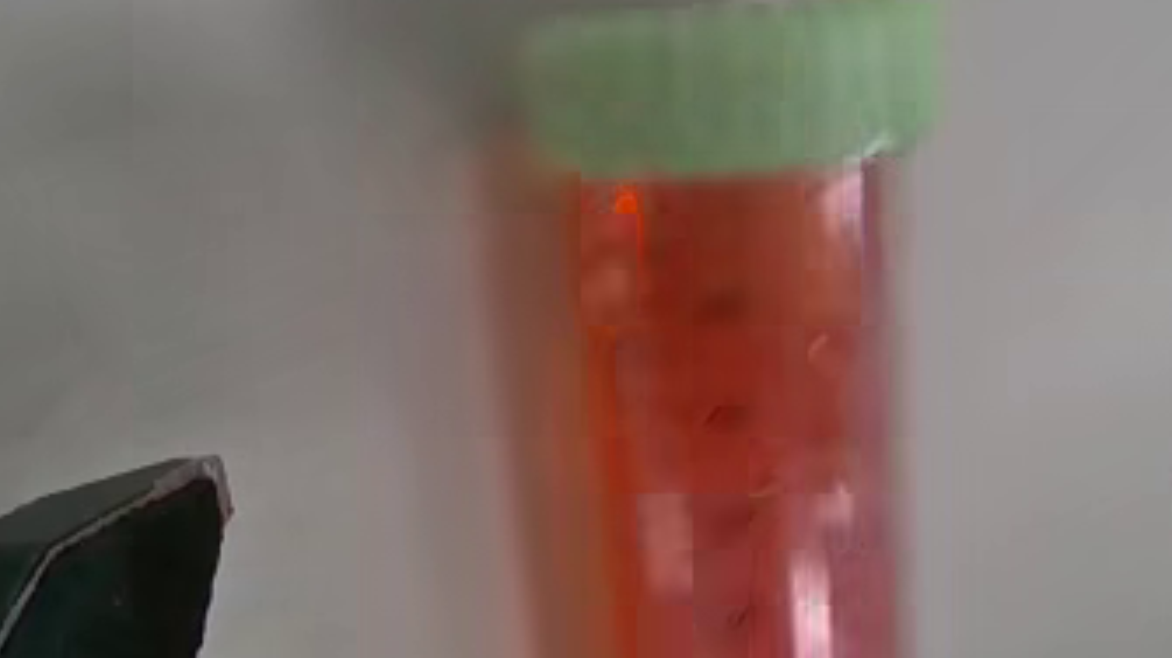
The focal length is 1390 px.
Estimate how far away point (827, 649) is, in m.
0.130
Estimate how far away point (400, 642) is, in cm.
13.0
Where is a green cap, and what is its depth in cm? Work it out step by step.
Location: (809, 82)
Endpoints: (727, 10), (740, 174)
Size in the image = √((740 − 727)² + (174 − 10)²) = 165 px
True size ≈ 1.3 cm
Distance from the camera = focal length × true size / size in the image = 1390 × 1.3 / 165 = 11.0 cm
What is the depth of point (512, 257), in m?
0.127
